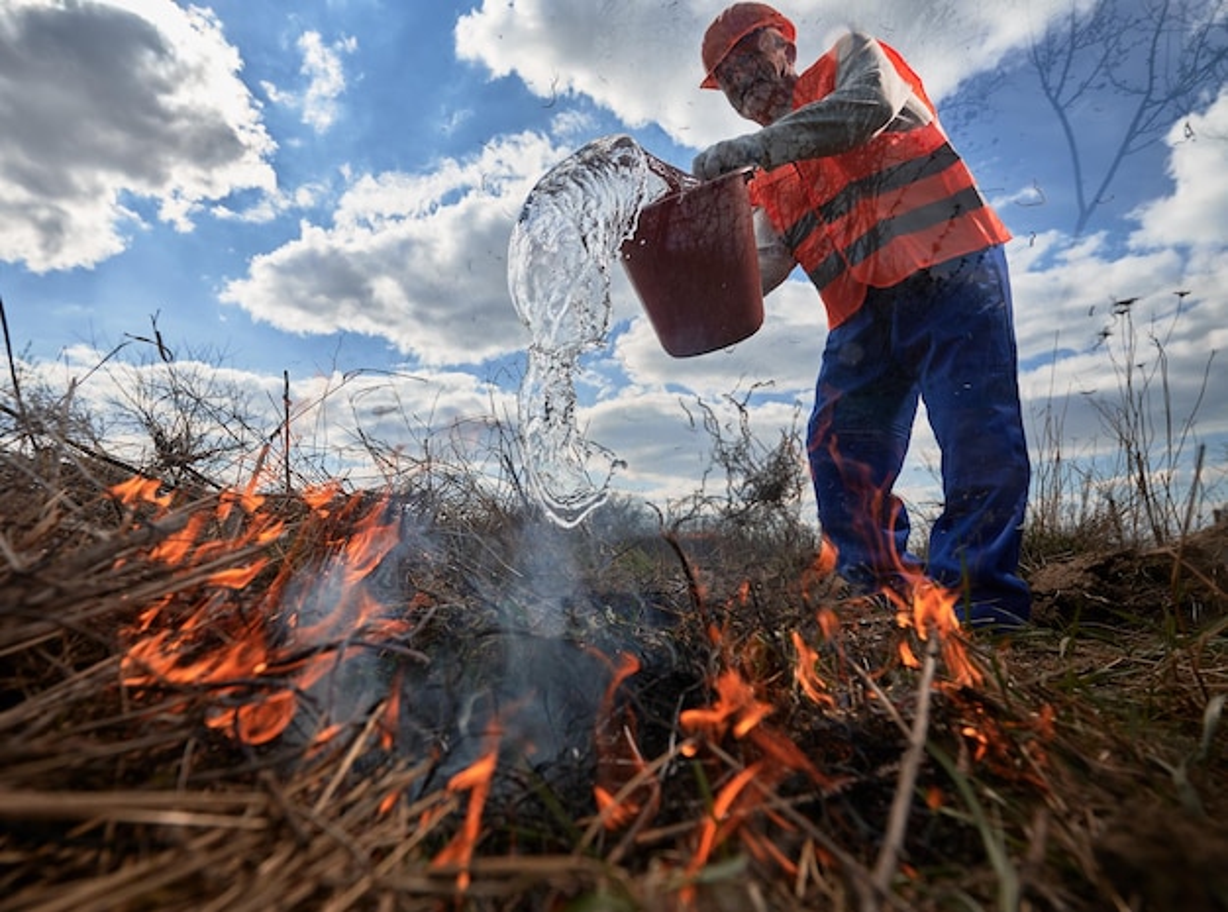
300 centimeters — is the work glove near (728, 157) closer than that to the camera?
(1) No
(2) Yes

(2) Yes

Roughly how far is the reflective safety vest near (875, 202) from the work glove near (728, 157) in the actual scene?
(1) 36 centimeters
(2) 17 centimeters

(1) 36 centimeters

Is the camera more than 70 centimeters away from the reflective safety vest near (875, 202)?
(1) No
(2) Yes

(2) Yes

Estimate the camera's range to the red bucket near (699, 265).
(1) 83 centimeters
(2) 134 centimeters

(2) 134 centimeters

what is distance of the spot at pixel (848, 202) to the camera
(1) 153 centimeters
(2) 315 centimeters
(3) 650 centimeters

(1) 153 centimeters

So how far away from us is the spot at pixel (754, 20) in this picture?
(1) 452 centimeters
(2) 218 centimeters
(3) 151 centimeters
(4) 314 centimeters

(3) 151 centimeters

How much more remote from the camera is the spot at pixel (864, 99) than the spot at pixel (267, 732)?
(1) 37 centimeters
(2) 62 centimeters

(2) 62 centimeters

